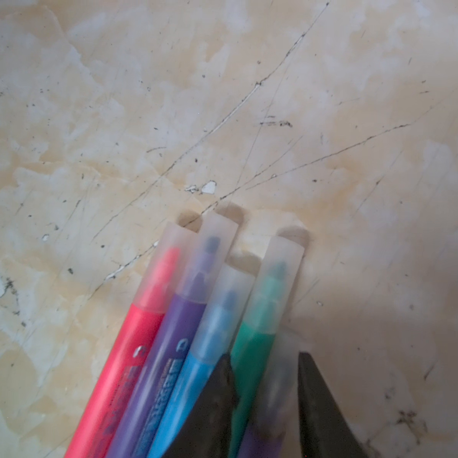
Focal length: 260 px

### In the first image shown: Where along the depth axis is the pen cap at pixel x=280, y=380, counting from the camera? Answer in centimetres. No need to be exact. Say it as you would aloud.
eleven centimetres

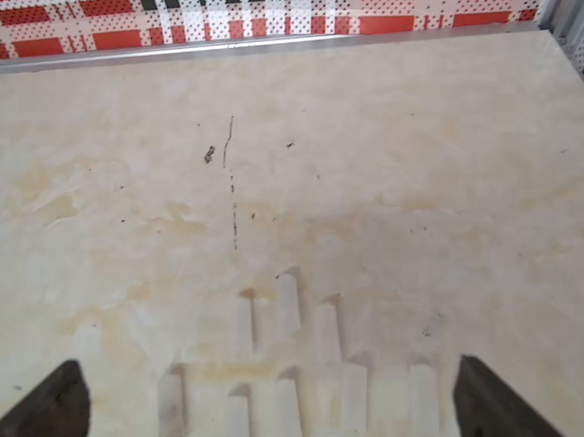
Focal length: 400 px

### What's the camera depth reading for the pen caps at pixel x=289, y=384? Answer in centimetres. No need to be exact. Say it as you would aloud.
twenty-seven centimetres

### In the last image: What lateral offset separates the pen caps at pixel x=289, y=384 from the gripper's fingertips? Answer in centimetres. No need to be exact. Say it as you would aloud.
one centimetre to the right

